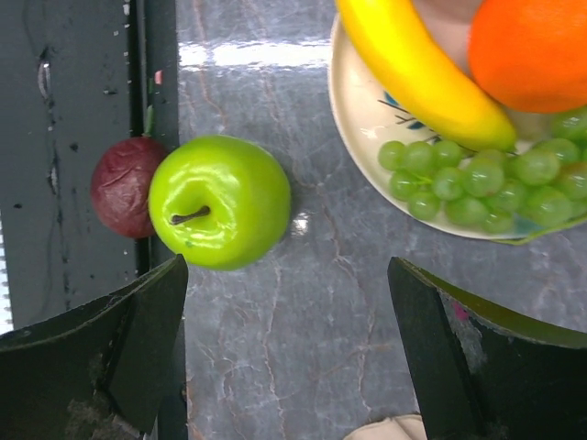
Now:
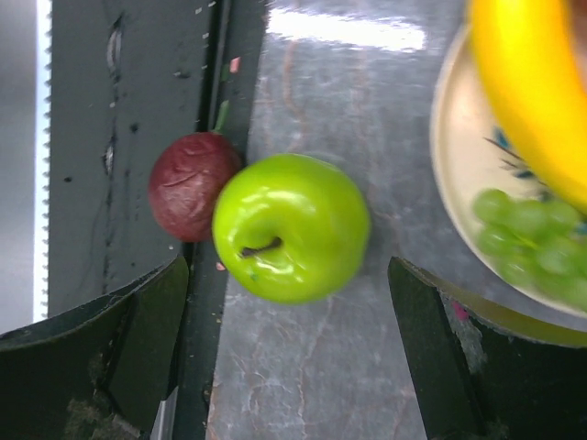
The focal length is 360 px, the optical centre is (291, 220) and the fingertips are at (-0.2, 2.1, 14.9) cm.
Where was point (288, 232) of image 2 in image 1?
[214, 199]
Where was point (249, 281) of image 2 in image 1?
[185, 249]
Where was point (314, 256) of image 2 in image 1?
[239, 216]
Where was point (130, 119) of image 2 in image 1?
[69, 139]
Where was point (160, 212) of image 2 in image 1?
[103, 212]
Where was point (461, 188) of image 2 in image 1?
[367, 146]
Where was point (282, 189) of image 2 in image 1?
[204, 162]
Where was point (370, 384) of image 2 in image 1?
[329, 346]
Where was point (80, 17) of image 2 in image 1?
[8, 54]
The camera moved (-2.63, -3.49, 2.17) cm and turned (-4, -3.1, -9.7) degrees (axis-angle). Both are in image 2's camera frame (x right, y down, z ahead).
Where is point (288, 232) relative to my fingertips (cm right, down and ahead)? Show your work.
Same point in image 1: (214, 199)
Lens distortion: small
Corrected for the turn = (214, 199) rotated by (4, 3.1, 9.7) degrees = (240, 163)
Parallax in y = 163 - 232 = -69 px
Pixels from centre = 163 - 220 = -57 px
Depth = (focal length · move down - pixels from centre · move ahead) / parallax = (360 · (-3.49) - (-57) · 2.17) / (-69) = (-1256.4 - (-123.69)) / (-69) = -1132.71 / (-69) = 16.4 cm
Right of the camera = (x - centre x) · depth / focal length = (288 - 291) · 16.4 / 360 = -0.1 cm
Down from the camera = (y - centre y) · depth / focal length = (232 - 220) · 16.4 / 360 = 0.5 cm
From the fingertips = (right, down, depth) - fingertips = (-0.1, 0.5, 16.4) - (-0.2, 2.1, 14.9) = (0.1, -1.6, 1.5) cm
Is that point where the fingertips would close? no
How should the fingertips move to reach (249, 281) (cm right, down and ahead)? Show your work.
Same point in image 1: (185, 249)
Lens distortion: small
Corrected for the turn = (185, 249) rotated by (4, 3.1, 9.7) degrees = (205, 207)
Parallax in y = 207 - 281 = -74 px
Pixels from centre = 207 - 220 = -13 px
Depth = (focal length · move down - pixels from centre · move ahead) / parallax = (360 · (-3.49) - (-13) · 2.17) / (-74) = (-1256.4 - (-28.21)) / (-74) = -1228.19 / (-74) = 16.6 cm
Right of the camera = (x - centre x) · depth / focal length = (249 - 291) · 16.6 / 360 = -1.9 cm
Down from the camera = (y - centre y) · depth / focal length = (281 - 220) · 16.6 / 360 = 2.8 cm
From the fingertips = (right, down, depth) - fingertips = (-1.9, 2.8, 16.6) - (-0.2, 2.1, 14.9) = (-1.7, 0.7, 1.7) cm
Is that point where the fingertips would close? maybe
